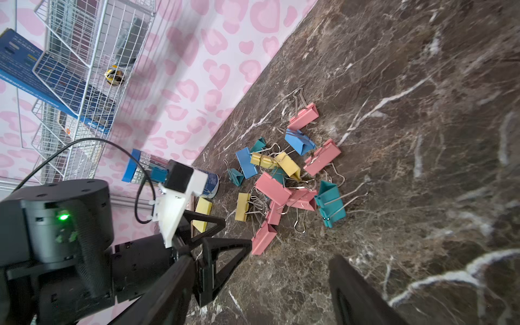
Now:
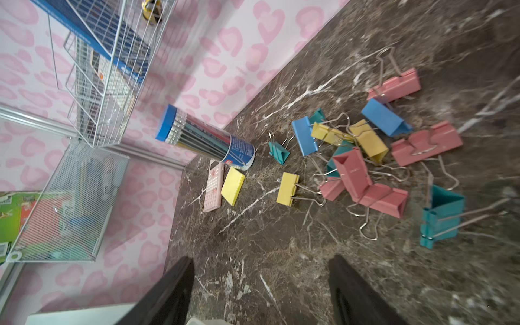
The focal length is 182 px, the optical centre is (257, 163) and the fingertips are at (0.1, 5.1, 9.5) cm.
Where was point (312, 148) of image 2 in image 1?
[253, 171]
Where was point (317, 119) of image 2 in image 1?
[257, 148]
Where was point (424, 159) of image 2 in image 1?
[324, 166]
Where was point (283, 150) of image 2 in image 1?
[239, 174]
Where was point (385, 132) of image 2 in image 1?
[298, 152]
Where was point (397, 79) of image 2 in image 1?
[304, 111]
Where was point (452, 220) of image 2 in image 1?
[336, 203]
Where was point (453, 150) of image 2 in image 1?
[338, 156]
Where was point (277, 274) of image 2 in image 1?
[242, 285]
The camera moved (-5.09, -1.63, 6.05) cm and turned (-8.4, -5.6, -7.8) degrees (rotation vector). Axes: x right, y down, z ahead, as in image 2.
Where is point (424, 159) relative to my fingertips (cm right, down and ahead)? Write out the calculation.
In image 1: (324, 166)
Lens distortion: small
With the camera's turn undone = (324, 166) rotated by (8.4, 5.6, 7.8) degrees = (346, 150)
Disparity in x = 346 - 424 = -78 px
Pixels from centre = 346 - 257 = 89 px
Depth = (focal length * move right - pixels from centre * move ahead) / disparity = (182 * (-5.09) - 89 * 6.05) / (-78) = (-926.38 - 538.45) / (-78) = -1464.83 / (-78) = 18.8 cm
Right of the camera = (x - centre x) * depth / focal length = (424 - 257) * 18.8 / 182 = 17.3 cm
Down from the camera = (y - centre y) * depth / focal length = (159 - 163) * 18.8 / 182 = -0.4 cm
Offset = (right, down, depth) - fingertips = (17.3, -0.4, 18.8) - (0.1, 5.1, 9.5) = (17.2, -5.5, 9.3) cm
Would closing now pinch that exact spot? no
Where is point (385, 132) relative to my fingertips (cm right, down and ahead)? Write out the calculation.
In image 1: (298, 152)
Lens distortion: small
With the camera's turn undone = (298, 152) rotated by (8.4, 5.6, 7.8) degrees = (321, 131)
Disparity in x = 321 - 385 = -64 px
Pixels from centre = 321 - 257 = 64 px
Depth = (focal length * move right - pixels from centre * move ahead) / disparity = (182 * (-5.09) - 64 * 6.05) / (-64) = (-926.38 - 387.2) / (-64) = -1313.58 / (-64) = 20.5 cm
Right of the camera ≈ 14.4 cm
Down from the camera ≈ -3.2 cm
Offset = (right, down, depth) - fingertips = (14.4, -3.2, 20.5) - (0.1, 5.1, 9.5) = (14.3, -8.3, 11.0) cm
Would closing now pinch that exact spot? no
